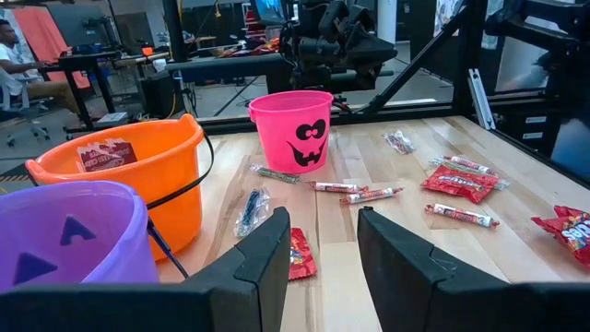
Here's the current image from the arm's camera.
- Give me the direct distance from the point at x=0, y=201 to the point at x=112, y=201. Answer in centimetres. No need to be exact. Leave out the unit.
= 8
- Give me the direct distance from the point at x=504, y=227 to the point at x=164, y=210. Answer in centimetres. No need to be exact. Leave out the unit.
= 38
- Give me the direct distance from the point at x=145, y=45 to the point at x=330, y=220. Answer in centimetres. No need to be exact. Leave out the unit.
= 562
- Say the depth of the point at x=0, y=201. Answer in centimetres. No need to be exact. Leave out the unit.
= 23
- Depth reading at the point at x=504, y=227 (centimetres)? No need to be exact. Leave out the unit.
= 34
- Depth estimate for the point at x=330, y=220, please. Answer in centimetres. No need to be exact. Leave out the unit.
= 39
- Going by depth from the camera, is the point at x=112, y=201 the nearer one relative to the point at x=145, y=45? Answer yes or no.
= Yes.
